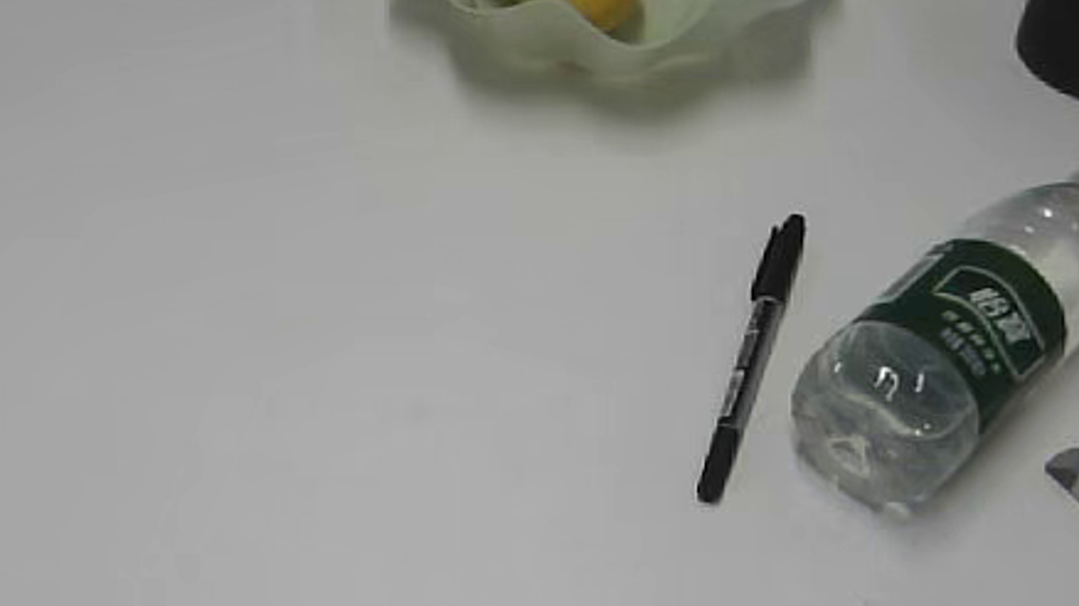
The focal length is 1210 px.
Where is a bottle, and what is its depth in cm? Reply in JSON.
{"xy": [905, 390], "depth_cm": 37.9}
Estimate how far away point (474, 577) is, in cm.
39.2
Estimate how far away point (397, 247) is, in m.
0.48
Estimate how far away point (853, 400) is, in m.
0.39
